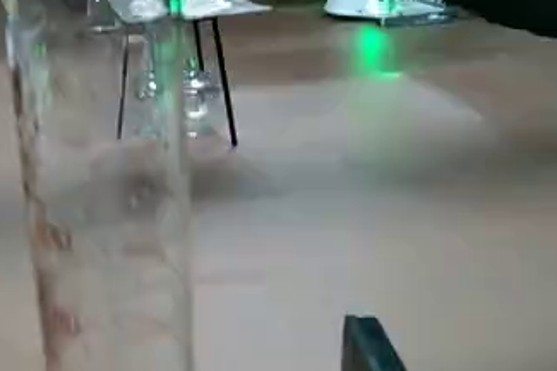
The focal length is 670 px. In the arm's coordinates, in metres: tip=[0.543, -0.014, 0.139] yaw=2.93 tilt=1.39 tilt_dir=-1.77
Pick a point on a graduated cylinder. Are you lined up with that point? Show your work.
Graduated cylinder: at (101, 186)
Spot straight below the gripper: below the image
Gap right in the image ≈ -0.004 m
Gap up in the image ≈ -0.025 m (measured parallel to the ground, though from here the point appears above the landing spot)
Image right, in the arm's axes = (cos(yaw), sin(yaw)) = (cos(2.93), sin(2.93)) = (-0.978, 0.210)
Image up, in the arm's axes = (-sin(yaw), cos(yaw)) = (-0.210, -0.978)
Move = gap right * image right + gap up * image up = -0.004 * (-0.978, 0.210) + (-0.025) * (-0.210, -0.978) = (0.009, 0.024) m
New position = tip + move = (0.543, -0.014) + (0.009, 0.024) = (0.552, 0.010) m
Distance to move = sqrt(0.009^2 + 0.024^2) = 0.026 m
Lined up (within 0.02 m)? 0.026 >= 0.02, so no
